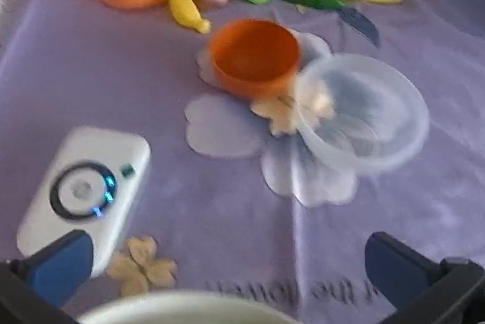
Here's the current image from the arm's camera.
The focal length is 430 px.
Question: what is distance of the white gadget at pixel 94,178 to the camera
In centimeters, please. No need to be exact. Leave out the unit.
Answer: 25

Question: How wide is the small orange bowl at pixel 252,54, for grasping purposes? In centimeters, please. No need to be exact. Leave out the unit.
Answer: 6

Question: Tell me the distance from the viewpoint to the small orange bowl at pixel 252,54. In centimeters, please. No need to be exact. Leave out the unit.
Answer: 32

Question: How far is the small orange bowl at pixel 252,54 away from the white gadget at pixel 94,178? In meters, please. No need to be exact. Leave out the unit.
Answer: 0.15

